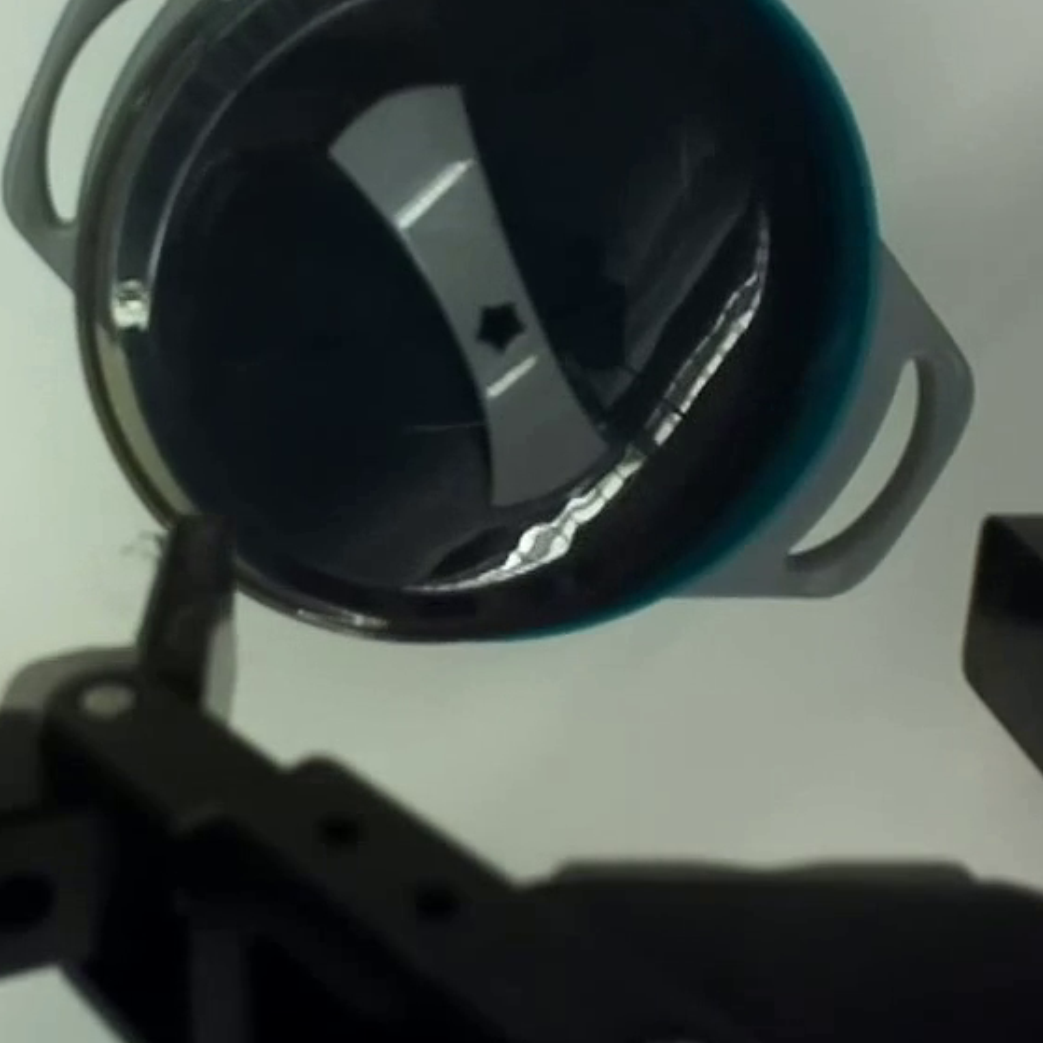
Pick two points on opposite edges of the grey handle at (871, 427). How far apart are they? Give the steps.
Real size ~ 4.9 cm
Edge pixels: (771, 595), (936, 320)
Apparent size = sqrt((936 - 771)**2 + (595 - 320)**2) = 321 px
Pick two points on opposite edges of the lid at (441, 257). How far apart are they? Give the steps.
Real size ~ 10.7 cm
Edge pixels: (98, 193), (813, 328)
Apparent size = sqrt((813 - 98)**2 + (328 - 193)**2) = 728 px
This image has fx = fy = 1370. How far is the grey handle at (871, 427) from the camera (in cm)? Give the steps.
Depth = focal length * real size / apparent size = 1370 * 4.9 / 321 = 20.9 cm
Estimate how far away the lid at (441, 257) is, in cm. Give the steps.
Depth = focal length * real size / apparent size = 1370 * 10.7 / 728 = 20.1 cm
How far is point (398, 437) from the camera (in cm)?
19.8
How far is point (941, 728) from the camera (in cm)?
31.5
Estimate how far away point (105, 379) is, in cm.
19.9
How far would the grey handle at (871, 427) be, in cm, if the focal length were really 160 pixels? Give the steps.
Depth = focal length * real size / apparent size = 160 * 4.9 / 321 = 2.4 cm
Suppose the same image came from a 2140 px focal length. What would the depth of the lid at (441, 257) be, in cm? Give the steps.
Depth = focal length * real size / apparent size = 2140 * 10.7 / 728 = 31.5 cm
